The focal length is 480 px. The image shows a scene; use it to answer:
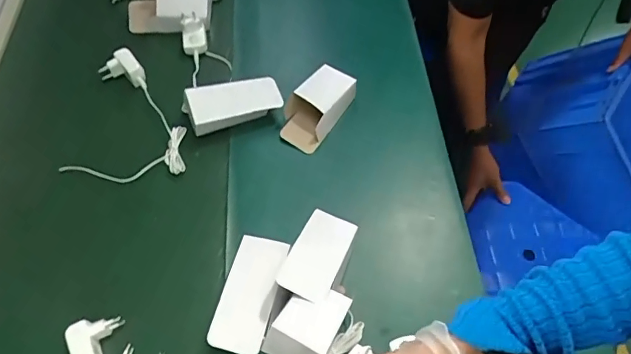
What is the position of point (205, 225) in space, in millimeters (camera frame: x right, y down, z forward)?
(-164, 73, 713)

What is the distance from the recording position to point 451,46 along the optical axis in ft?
3.47

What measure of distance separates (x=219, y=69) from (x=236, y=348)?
0.52m

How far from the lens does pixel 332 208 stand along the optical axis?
799mm

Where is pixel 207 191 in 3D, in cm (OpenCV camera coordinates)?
(-16.4, 2.2, 72.6)

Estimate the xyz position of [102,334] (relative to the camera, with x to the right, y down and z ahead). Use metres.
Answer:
(-0.258, 0.191, 0.581)

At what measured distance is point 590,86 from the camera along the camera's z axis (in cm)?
107.0

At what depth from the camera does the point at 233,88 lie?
752 mm

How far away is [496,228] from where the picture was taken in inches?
39.87

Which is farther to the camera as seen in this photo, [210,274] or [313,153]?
[313,153]

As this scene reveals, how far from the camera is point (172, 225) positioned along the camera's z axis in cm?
70.1

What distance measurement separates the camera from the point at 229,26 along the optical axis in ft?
3.25

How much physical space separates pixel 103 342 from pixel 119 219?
0.17 m

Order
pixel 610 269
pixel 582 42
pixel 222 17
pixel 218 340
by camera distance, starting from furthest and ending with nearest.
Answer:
pixel 582 42
pixel 222 17
pixel 218 340
pixel 610 269

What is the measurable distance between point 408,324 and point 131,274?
44.2 cm

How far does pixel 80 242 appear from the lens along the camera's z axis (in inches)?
26.72

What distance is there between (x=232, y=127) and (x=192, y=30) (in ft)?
0.76

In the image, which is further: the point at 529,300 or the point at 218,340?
the point at 218,340

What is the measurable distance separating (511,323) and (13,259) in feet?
2.06

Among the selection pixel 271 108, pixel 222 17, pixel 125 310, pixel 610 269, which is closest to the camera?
pixel 610 269

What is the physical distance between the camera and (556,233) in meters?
1.02

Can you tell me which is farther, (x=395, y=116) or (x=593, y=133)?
(x=593, y=133)

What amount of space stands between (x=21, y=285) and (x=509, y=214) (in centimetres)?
89.6
